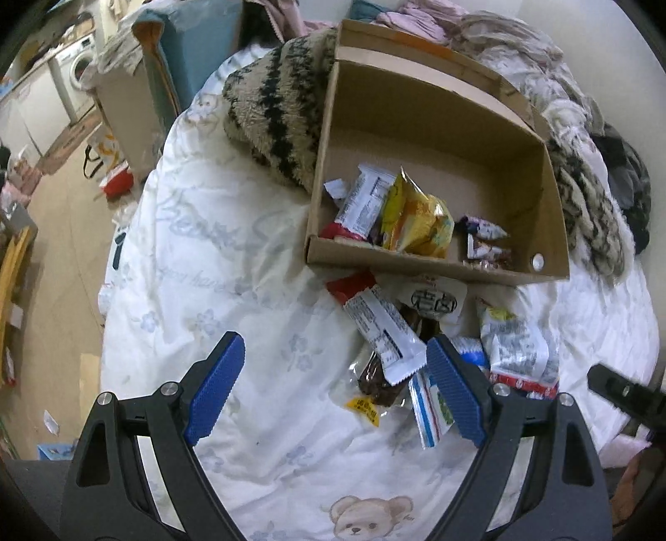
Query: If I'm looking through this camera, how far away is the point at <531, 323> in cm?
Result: 19.4 cm
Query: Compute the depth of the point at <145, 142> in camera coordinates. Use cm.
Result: 57.9 cm
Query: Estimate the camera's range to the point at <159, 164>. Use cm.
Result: 29.7 cm
